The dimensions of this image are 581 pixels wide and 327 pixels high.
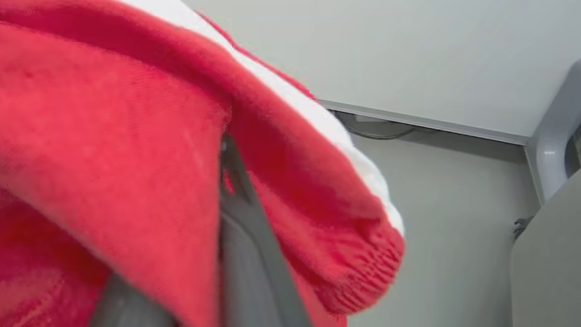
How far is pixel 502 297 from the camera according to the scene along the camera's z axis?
0.624 meters

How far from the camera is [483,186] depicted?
0.760 m

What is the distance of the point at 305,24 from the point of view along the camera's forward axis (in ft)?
2.186

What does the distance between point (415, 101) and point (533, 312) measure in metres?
0.387

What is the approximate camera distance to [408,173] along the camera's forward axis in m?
0.768

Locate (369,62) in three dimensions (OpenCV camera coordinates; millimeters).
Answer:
(131, -172, 695)

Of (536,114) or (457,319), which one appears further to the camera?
(536,114)

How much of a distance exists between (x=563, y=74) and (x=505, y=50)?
0.089 meters

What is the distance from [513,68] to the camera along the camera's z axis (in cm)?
65.2

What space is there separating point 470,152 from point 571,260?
0.436 metres

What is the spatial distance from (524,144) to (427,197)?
0.611 feet

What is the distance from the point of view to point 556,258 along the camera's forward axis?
426 millimetres

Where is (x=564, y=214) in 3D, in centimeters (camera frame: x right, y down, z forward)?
(26.0, 4.8, 44.0)

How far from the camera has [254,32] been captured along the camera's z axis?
69.8 cm

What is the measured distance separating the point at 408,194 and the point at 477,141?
0.211 m

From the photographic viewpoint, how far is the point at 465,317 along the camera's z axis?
60.0 centimetres

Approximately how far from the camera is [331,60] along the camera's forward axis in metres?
0.706

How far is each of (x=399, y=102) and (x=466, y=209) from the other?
0.675ft

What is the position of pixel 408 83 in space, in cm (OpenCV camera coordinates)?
(19.5, -13.7, 70.8)
